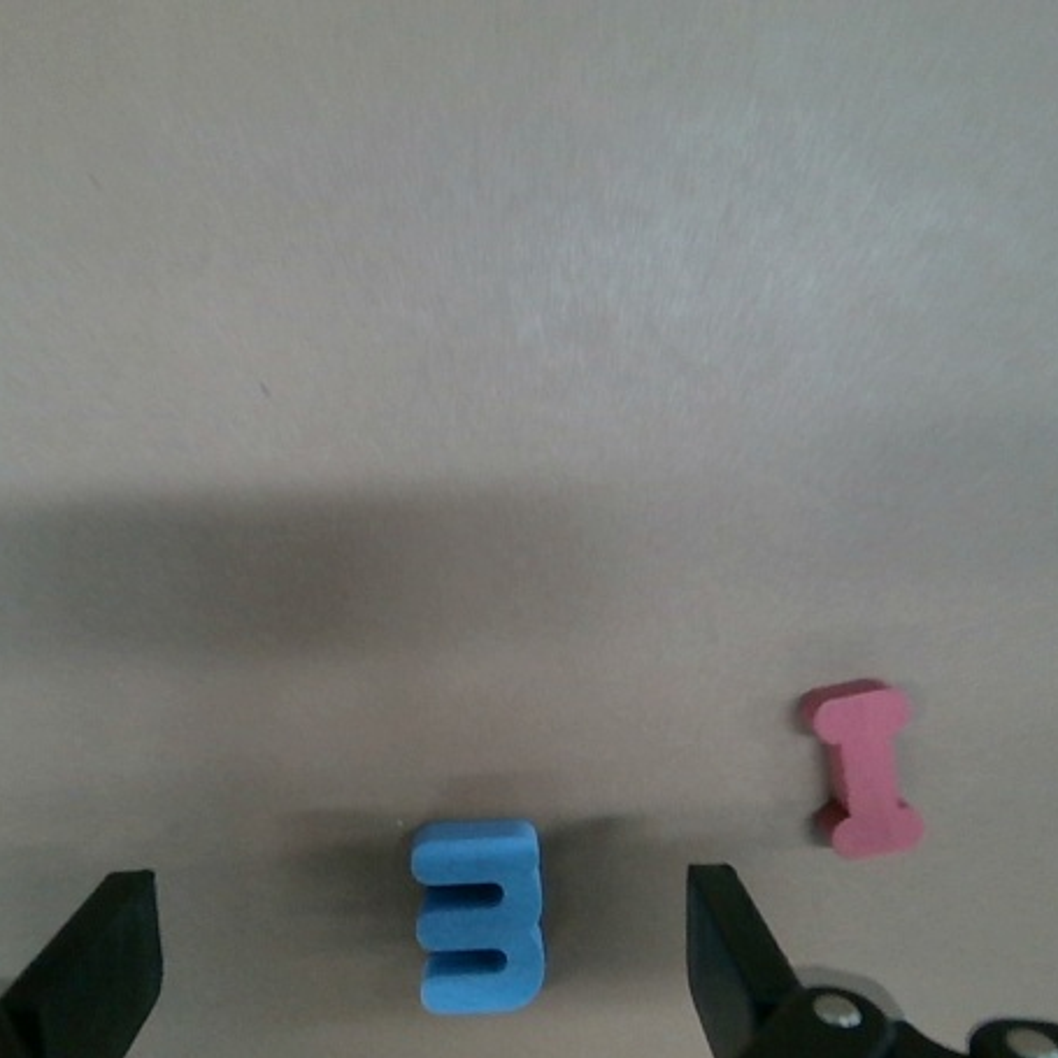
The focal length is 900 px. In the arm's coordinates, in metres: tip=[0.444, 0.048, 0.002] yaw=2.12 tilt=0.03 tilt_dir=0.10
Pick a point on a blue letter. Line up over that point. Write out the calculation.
Blue letter: pixel (482, 914)
Spot straight below the gripper: (423, 886)
Error right in the picture ≈ 0.011 m
Error up in the picture ≈ -0.007 m
Picture right, in the arm's axes = (cos(yaw), sin(yaw)) = (cos(2.12), sin(2.12)) = (-0.522, 0.853)
Picture up, in the arm's axes = (-sin(yaw), cos(yaw)) = (-0.853, -0.522)
Move = error right × picture right + error up × picture up = 0.011 × (-0.522, 0.853) + (-0.007) × (-0.853, -0.522) = (0.000, 0.013) m
Goal = tip + move = (0.444, 0.048) + (0.000, 0.013) = (0.444, 0.061) m
Distance to move = √(0.000² + 0.013²) = 0.013 m
Lined up already (within 0.02 m)? 0.013 < 0.02, so yes
